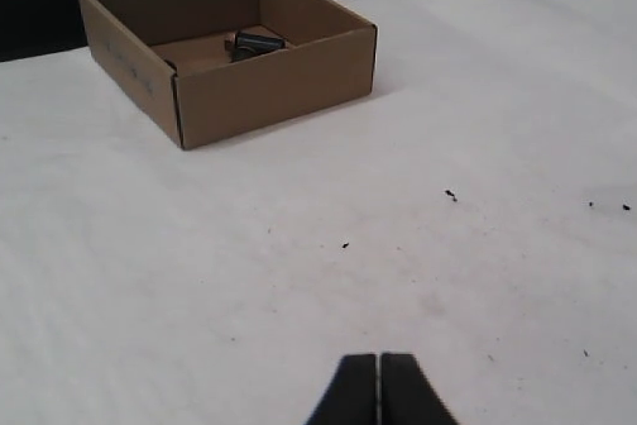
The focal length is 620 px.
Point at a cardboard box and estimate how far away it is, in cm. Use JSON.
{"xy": [309, 72], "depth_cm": 40.7}
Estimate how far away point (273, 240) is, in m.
0.322
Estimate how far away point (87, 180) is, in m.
0.350
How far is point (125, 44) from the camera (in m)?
0.392
